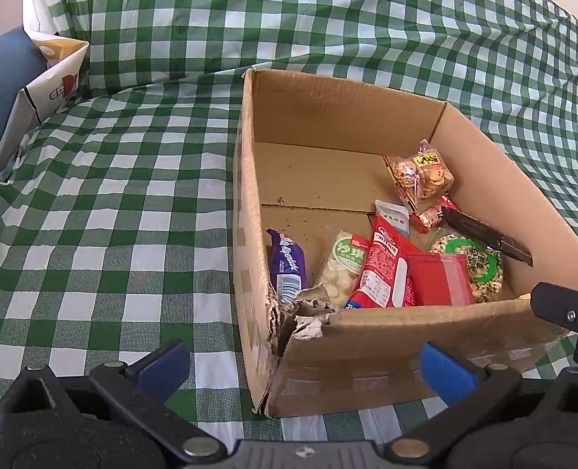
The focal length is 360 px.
Compute the depth of the spot at pixel x=227, y=367 in camera coordinates. Tell me briefly.
Answer: It's about 10.0 in away.
Compute the depth of the spot at pixel x=555, y=118 in camera coordinates. Tell me briefly.
Answer: It's about 28.5 in away.
Compute the depth of the spot at pixel x=563, y=15 in camera coordinates. Tell me briefly.
Answer: It's about 24.1 in away.
Compute the depth of the spot at pixel x=100, y=326 in camera coordinates. Tell me briefly.
Answer: It's about 10.1 in away.
Compute the depth of the spot at pixel x=463, y=333 in camera coordinates. Tell me briefly.
Answer: It's about 6.6 in away.
Compute the depth of the spot at pixel x=448, y=38 in camera coordinates. Tell me briefly.
Answer: It's about 22.8 in away.
Distance, the spot at pixel x=100, y=326 to the spot at pixel x=463, y=333? Tell me briefly.
Answer: Roughly 10.4 in in a straight line.
